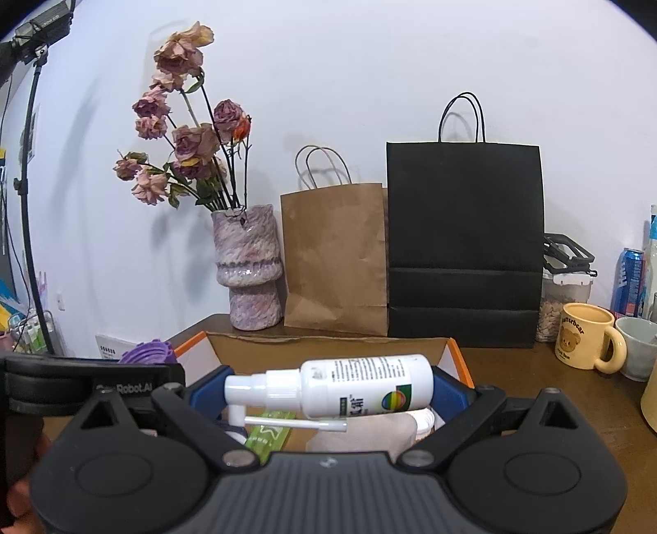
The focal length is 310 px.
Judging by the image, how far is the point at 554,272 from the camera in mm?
389

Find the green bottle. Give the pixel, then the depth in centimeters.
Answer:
(270, 436), 26.1 centimeters

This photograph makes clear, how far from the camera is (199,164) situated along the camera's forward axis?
1.457 ft

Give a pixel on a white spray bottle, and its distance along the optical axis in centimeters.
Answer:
(349, 386), 12.1 centimeters

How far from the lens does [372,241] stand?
1.735ft

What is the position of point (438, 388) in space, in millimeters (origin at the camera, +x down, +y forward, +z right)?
(38, 118, 45)

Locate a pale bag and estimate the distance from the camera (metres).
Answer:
(361,436), 0.235 metres

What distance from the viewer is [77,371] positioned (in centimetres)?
8.8

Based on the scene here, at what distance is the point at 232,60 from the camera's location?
0.556 metres

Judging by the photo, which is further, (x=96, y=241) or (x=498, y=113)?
(x=96, y=241)

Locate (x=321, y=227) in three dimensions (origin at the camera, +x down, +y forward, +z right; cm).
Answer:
(-12.8, 55.7, -1.6)

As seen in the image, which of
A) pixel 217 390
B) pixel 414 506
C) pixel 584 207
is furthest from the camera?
pixel 584 207

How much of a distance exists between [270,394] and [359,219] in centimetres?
45.0

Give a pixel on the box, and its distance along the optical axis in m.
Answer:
[328,349], 0.380 m

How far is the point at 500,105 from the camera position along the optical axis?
1.427 feet

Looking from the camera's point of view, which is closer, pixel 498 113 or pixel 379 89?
pixel 498 113

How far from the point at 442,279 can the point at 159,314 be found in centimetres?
81.2

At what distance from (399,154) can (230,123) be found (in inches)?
10.72

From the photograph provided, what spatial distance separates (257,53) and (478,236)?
0.637 m

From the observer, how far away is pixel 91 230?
874mm

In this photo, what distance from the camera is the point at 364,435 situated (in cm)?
23.5
